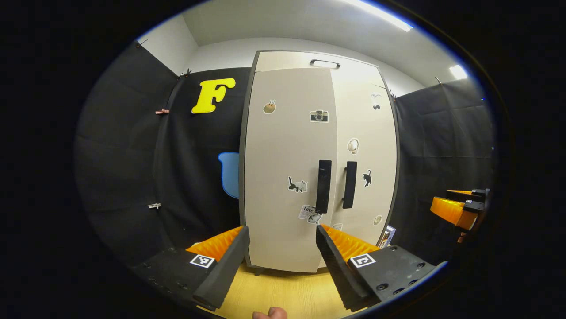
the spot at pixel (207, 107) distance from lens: 32 in
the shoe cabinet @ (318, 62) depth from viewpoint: 16 in
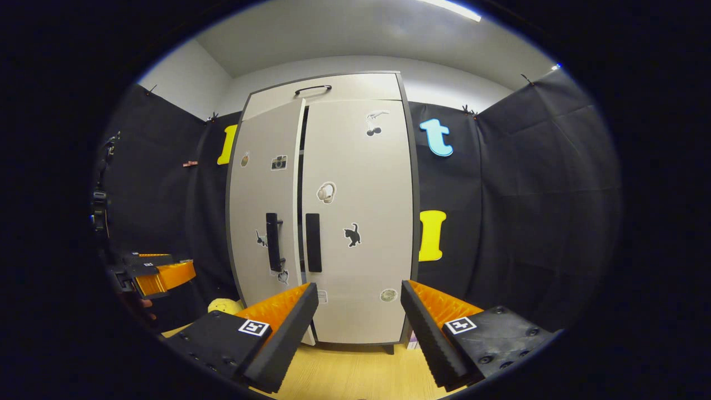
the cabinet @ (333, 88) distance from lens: 17 in
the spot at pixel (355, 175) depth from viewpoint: 16 in
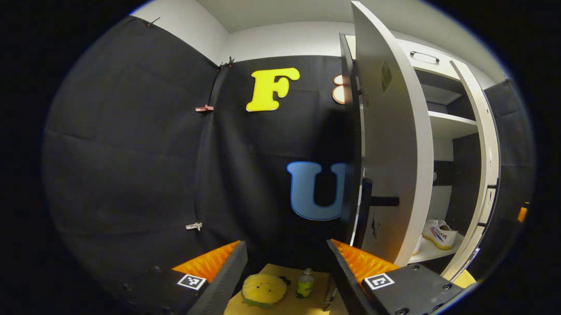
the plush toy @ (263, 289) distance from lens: 16 in
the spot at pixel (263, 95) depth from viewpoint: 34 in
